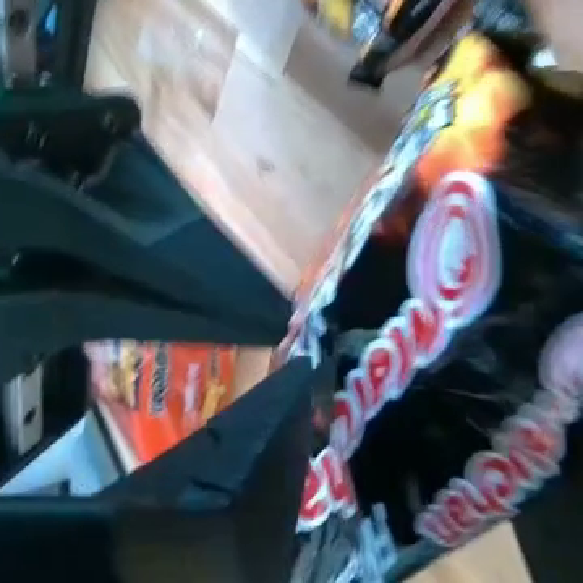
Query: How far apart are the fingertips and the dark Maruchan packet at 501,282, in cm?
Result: 5.0 cm
